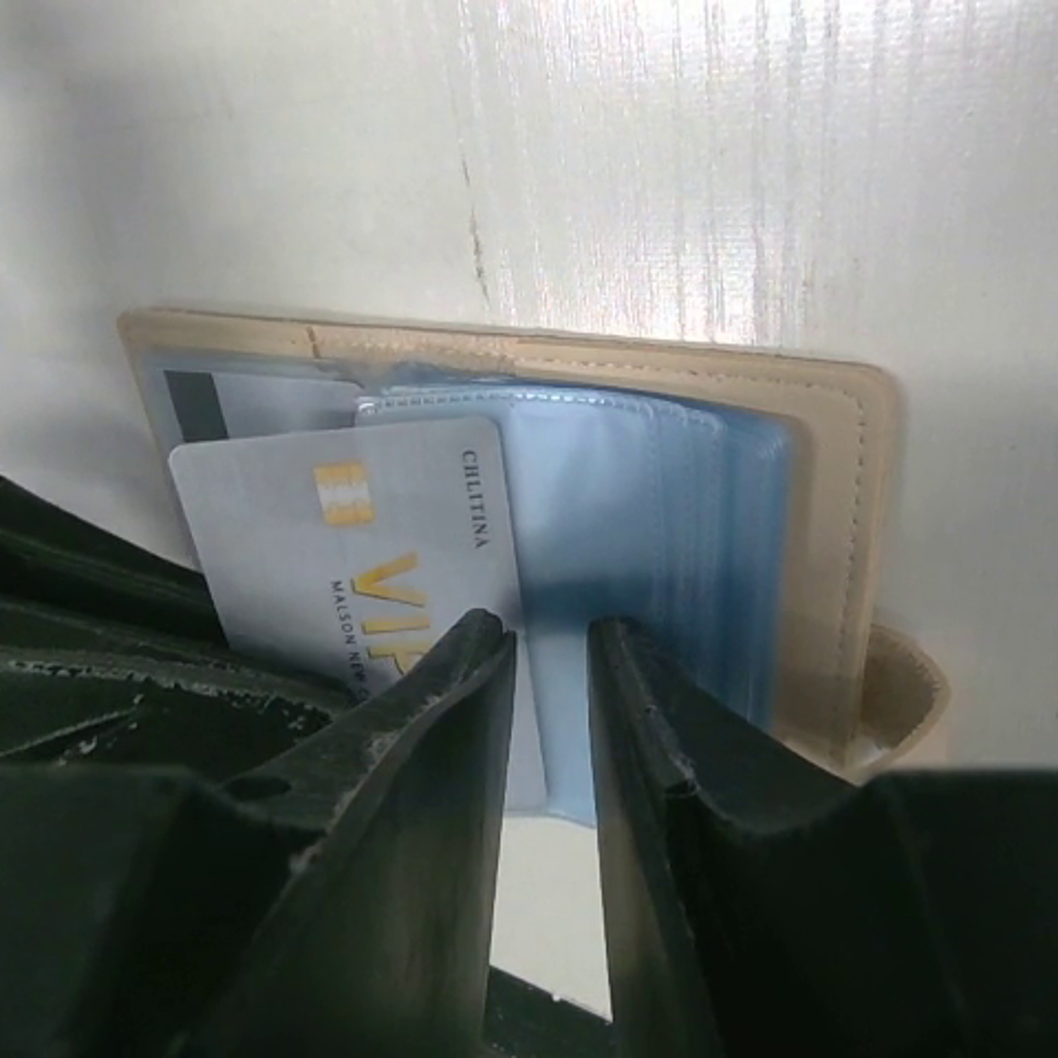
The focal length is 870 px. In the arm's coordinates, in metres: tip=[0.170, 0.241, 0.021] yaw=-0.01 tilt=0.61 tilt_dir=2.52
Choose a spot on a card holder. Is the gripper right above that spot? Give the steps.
Card holder: at (862, 693)
Where the gripper would land: (557, 623)
Offset right in the image ≈ 0.051 m
Offset up in the image ≈ 0.003 m
Image right, in the arm's axes = (cos(yaw), sin(yaw)) = (cos(-0.01), sin(-0.01)) = (1.000, -0.010)
Image up, in the arm's axes = (-sin(yaw), cos(yaw)) = (0.010, 1.000)
Move = offset right · image right + offset up · image up = 0.051 · (1.000, -0.010) + 0.003 · (0.010, 1.000) = (0.051, 0.002) m
Target = tip + move = (0.170, 0.241) + (0.051, 0.002) = (0.221, 0.243) m
Distance to move = √(0.051² + 0.002²) = 0.051 m
Lined up (within 0.02 m)? 0.051 ≥ 0.02, so no
